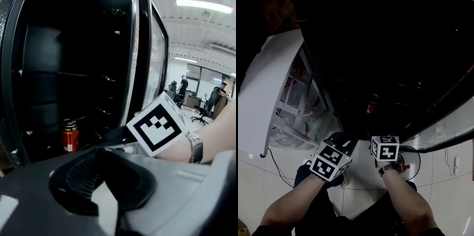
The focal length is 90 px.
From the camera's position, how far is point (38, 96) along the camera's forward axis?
29.0 cm

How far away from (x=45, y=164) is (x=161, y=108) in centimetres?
14.4

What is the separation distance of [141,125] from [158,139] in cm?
3.2

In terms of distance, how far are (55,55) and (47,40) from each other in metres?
0.085

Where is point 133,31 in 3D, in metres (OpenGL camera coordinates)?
(0.077, 0.304, -0.236)

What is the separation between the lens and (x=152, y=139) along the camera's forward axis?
0.421ft

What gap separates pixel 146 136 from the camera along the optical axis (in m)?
0.130

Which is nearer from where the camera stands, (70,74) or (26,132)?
(26,132)

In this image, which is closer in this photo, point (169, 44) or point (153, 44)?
point (153, 44)

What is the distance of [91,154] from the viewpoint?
91 millimetres

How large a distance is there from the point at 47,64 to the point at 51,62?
23mm

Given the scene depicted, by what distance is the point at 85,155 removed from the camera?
0.276 feet

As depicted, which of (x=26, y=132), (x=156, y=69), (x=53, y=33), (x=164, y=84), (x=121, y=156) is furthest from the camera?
(x=164, y=84)

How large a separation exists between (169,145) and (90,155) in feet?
0.355

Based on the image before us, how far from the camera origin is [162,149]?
0.126 m

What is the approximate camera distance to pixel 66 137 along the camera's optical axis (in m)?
0.265

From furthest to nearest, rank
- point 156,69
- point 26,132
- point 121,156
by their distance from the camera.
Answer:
point 156,69, point 26,132, point 121,156

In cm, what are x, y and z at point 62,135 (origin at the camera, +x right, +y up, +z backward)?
(-18.8, -6.7, -26.4)

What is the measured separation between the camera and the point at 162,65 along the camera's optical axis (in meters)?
0.500

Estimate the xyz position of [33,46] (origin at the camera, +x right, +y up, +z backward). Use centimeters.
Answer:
(-34.0, 30.1, -18.3)

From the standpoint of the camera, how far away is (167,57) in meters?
0.485

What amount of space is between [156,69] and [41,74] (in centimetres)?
59.9

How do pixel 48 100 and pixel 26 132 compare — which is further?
pixel 48 100
